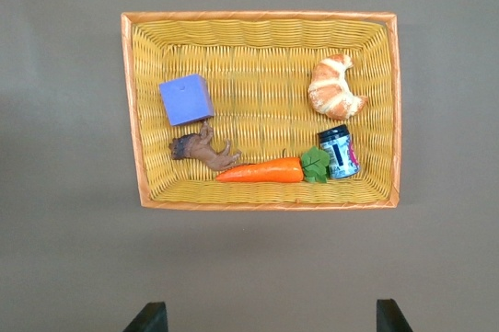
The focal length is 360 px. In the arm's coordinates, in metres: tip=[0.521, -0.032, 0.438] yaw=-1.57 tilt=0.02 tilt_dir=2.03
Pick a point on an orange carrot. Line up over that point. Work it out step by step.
Orange carrot: pixel (283, 169)
Where the gripper would land: (292, 182)
Error right in the image ≈ -0.014 m
Error up in the image ≈ 0.020 m
Image right, in the arm's axes = (cos(yaw), sin(yaw)) = (cos(-1.57), sin(-1.57)) = (0.001, -1.000)
Image up, in the arm's axes = (-sin(yaw), cos(yaw)) = (1.000, 0.001)
Move = error right × image right + error up × image up = -0.014 × (0.001, -1.000) + 0.020 × (1.000, 0.001) = (0.020, 0.014) m
New position = tip + move = (0.521, -0.032) + (0.020, 0.014) = (0.541, -0.018) m
Length of the move = √(0.020² + 0.014²) = 0.024 m
Lined up before moving (within 0.02 m)? 0.024 ≥ 0.02, so no
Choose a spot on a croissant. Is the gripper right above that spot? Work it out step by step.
Croissant: pixel (332, 98)
Where the gripper would land: (292, 182)
Error right in the image ≈ 0.062 m
Error up in the image ≈ 0.127 m
Image right, in the arm's axes = (cos(yaw), sin(yaw)) = (cos(-1.57), sin(-1.57)) = (0.001, -1.000)
Image up, in the arm's axes = (-sin(yaw), cos(yaw)) = (1.000, 0.001)
Move = error right × image right + error up × image up = 0.062 × (0.001, -1.000) + 0.127 × (1.000, 0.001) = (0.127, -0.062) m
New position = tip + move = (0.521, -0.032) + (0.127, -0.062) = (0.648, -0.094) m
Length of the move = √(0.127² + (-0.062)²) = 0.141 m
Lined up (within 0.02 m)? 0.141 ≥ 0.02, so no
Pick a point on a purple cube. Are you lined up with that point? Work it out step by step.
Purple cube: pixel (185, 96)
Where the gripper would land: (292, 182)
Error right in the image ≈ -0.150 m
Error up in the image ≈ 0.131 m
Image right, in the arm's axes = (cos(yaw), sin(yaw)) = (cos(-1.57), sin(-1.57)) = (0.001, -1.000)
Image up, in the arm's axes = (-sin(yaw), cos(yaw)) = (1.000, 0.001)
Move = error right × image right + error up × image up = -0.150 × (0.001, -1.000) + 0.131 × (1.000, 0.001) = (0.131, 0.150) m
New position = tip + move = (0.521, -0.032) + (0.131, 0.150) = (0.652, 0.118) m
Length of the move = √(0.131² + 0.150²) = 0.199 m
Lined up (within 0.02 m)? 0.199 ≥ 0.02, so no
